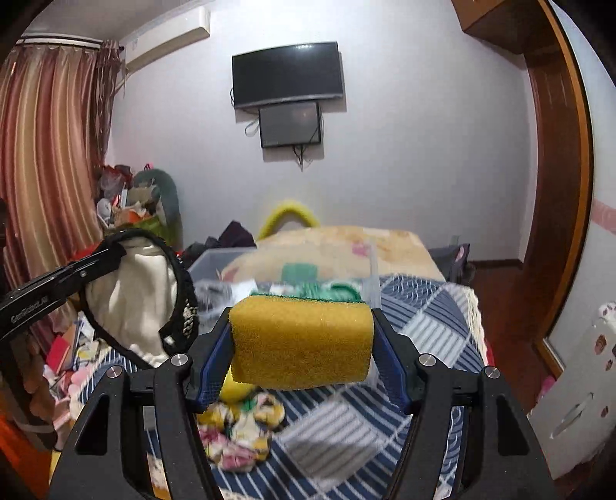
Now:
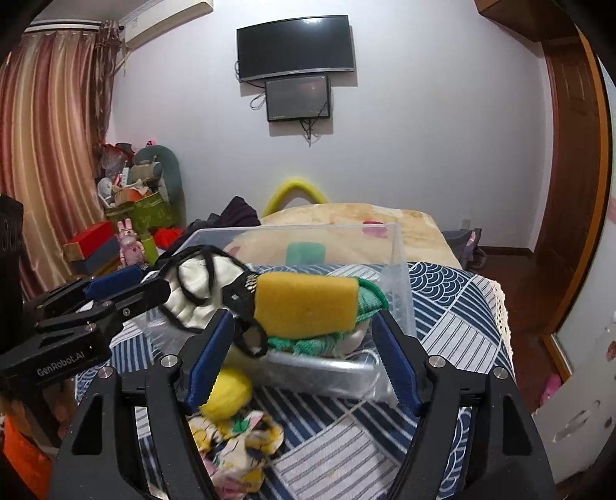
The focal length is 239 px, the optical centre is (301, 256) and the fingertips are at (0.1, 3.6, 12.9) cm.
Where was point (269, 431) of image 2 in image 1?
[273, 408]
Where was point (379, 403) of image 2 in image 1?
[363, 386]
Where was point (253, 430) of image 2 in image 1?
[260, 407]
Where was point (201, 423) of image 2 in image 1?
[216, 406]
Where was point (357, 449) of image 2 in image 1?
[345, 422]
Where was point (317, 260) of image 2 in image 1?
[310, 278]
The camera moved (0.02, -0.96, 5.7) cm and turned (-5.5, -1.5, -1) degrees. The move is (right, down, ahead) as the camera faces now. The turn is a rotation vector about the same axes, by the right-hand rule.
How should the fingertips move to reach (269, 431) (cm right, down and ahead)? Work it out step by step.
Match in image 1: (273, 408)
Lens distortion: too large to triangulate
Depth by eye ~ 13.7 cm
Right of the camera ~ -2.3 cm
Down from the camera ~ 12.7 cm
Offset = (right, down, depth) - fingertips = (-2.3, 12.7, 13.7) - (0.1, 3.6, 12.9) = (-2.4, 9.1, 0.8) cm
Is that point where the fingertips would close? no
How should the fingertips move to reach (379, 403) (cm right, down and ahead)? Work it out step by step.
Match in image 1: (363, 386)
Lens distortion: too large to triangulate
Depth by eye ~ 15.8 cm
Right of the camera ~ 6.3 cm
Down from the camera ~ 11.9 cm
Offset = (right, down, depth) - fingertips = (6.3, 11.9, 15.8) - (0.1, 3.6, 12.9) = (6.2, 8.3, 2.9) cm
Is that point where the fingertips would close? no
